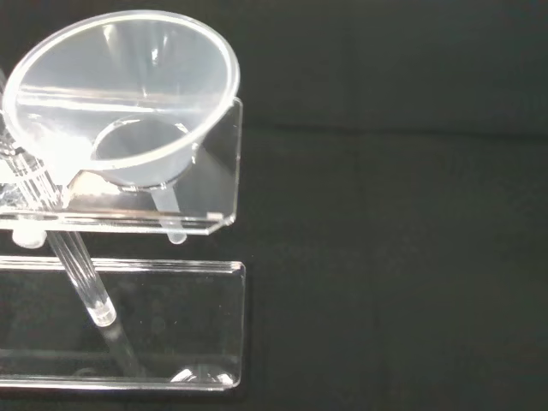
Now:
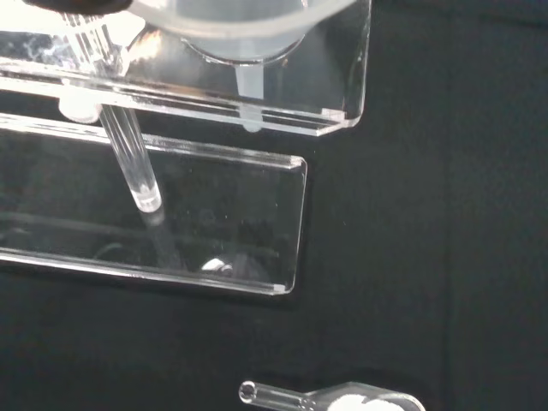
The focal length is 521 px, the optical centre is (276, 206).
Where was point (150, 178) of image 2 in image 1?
[102, 294]
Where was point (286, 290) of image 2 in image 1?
[234, 383]
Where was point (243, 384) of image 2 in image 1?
out of view
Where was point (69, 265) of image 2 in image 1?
[34, 384]
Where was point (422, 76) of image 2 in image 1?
[338, 183]
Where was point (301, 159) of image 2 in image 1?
[240, 263]
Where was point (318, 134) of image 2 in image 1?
[207, 232]
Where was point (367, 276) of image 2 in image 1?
[307, 360]
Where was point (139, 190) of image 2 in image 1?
[94, 306]
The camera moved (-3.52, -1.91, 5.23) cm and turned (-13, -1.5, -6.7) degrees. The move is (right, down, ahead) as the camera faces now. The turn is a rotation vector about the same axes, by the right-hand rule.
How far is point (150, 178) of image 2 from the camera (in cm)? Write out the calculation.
In image 1: (102, 294)
Lens distortion: small
Corrected for the turn = (102, 294) rotated by (13, 1.5, 6.7) degrees = (116, 155)
Shift in x = 116 - 150 = -34 px
Pixels from centre = 116 - 276 = -160 px
Depth = (focal length * move right - pixels from centre * move ahead) / shift = (521 * (-3.52) - (-160) * 5.23) / (-34) = (-1833.92 - (-836.8)) / (-34) = -997.12 / (-34) = 29.3 cm
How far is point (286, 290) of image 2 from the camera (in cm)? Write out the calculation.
In image 1: (234, 383)
Lens distortion: small
Corrected for the turn = (234, 383) rotated by (13, 1.5, 6.7) degrees = (237, 254)
Shift in x = 237 - 286 = -49 px
Pixels from centre = 237 - 276 = -39 px
Depth = (focal length * move right - pixels from centre * move ahead) / shift = (521 * (-3.52) - (-39) * 5.23) / (-49) = (-1833.92 - (-203.97)) / (-49) = -1629.95 / (-49) = 33.3 cm
